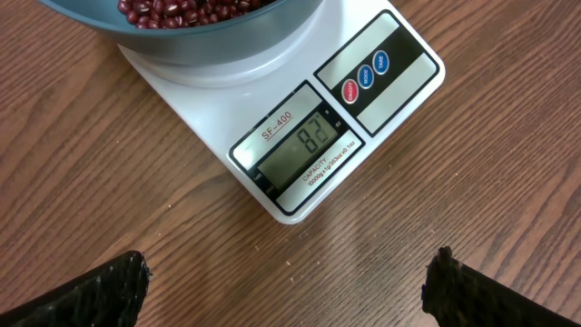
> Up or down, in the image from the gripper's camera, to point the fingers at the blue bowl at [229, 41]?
up
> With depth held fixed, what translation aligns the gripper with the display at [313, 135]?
14 millimeters right, then 7 millimeters up
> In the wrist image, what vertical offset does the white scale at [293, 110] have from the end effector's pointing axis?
22 millimeters up
